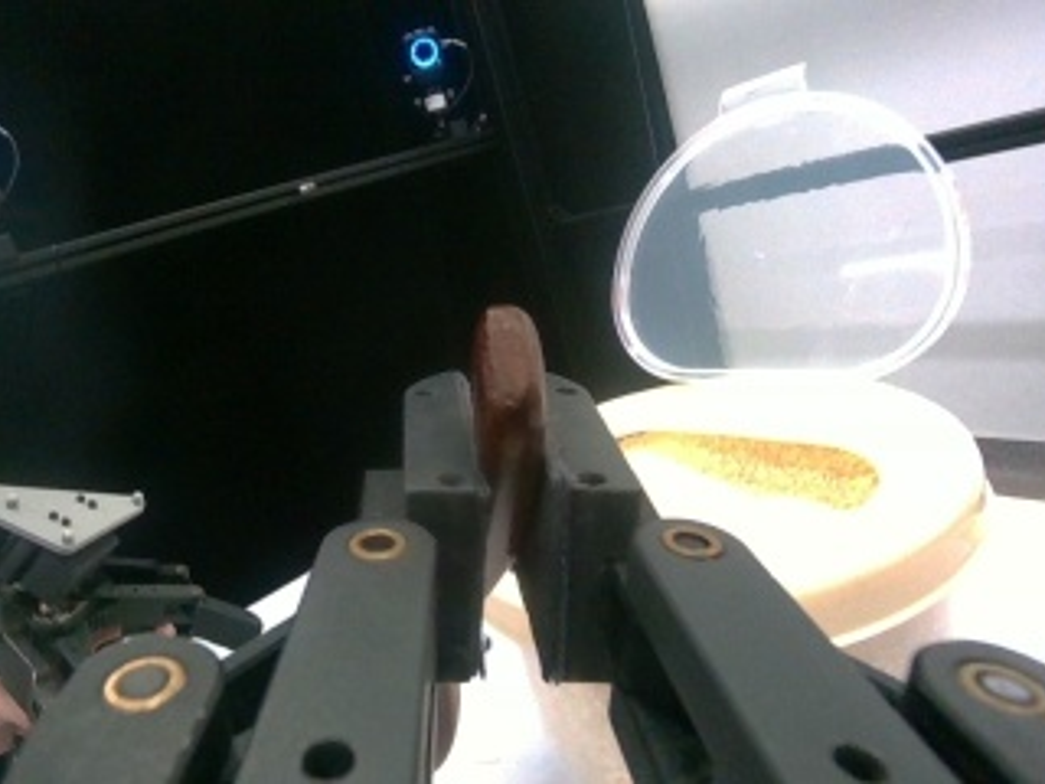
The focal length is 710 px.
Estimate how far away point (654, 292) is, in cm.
37.8
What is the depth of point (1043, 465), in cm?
154.5
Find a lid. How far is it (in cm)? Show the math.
Location: (791, 269)
Opposite edges: (625, 235), (968, 235)
Apparent size = 968 - 625 = 343 px
Actual size ≈ 15.9 cm
Depth = focal length × actual size / apparent size = 710 × 15.9 / 343 = 32.9 cm
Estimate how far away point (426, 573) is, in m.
0.067
